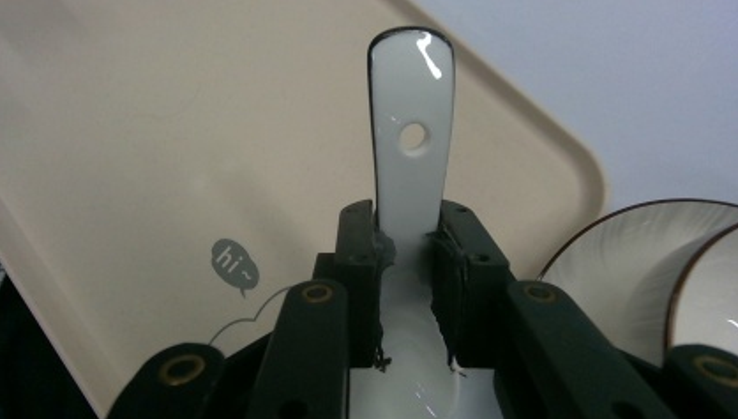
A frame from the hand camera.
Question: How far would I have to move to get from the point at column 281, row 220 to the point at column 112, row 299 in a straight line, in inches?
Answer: 3.7 in

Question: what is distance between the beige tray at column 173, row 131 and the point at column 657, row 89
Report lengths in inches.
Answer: 11.5 in

